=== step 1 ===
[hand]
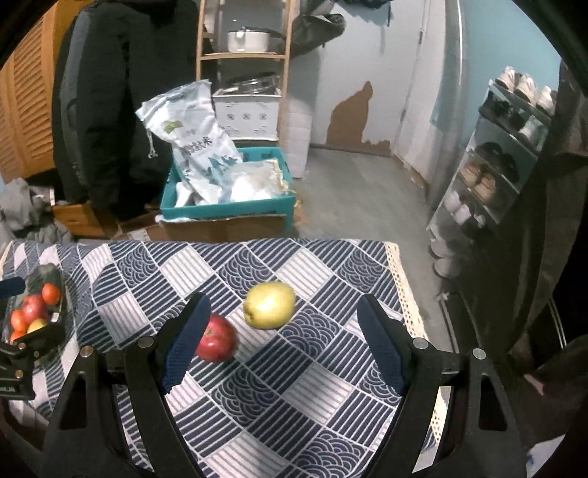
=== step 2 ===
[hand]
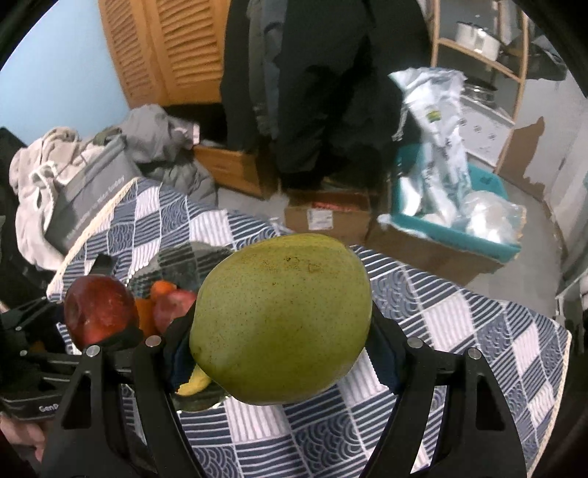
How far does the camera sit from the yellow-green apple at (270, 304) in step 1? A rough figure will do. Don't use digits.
three hundred millimetres
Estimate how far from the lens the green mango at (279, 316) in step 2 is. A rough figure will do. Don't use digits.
seventy-six millimetres
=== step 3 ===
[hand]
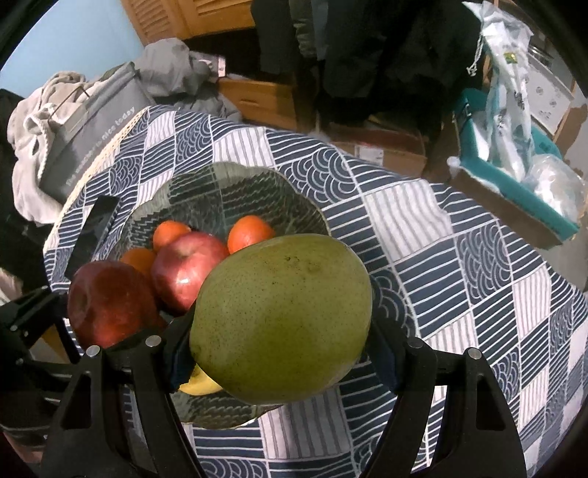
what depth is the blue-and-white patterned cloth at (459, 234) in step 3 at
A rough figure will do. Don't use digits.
one hundred seventy-three millimetres
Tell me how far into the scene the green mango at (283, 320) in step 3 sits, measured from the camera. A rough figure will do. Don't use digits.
seventy-five millimetres
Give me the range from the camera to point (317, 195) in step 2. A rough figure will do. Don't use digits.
seven hundred forty millimetres
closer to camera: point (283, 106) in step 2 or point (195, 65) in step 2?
point (283, 106) in step 2
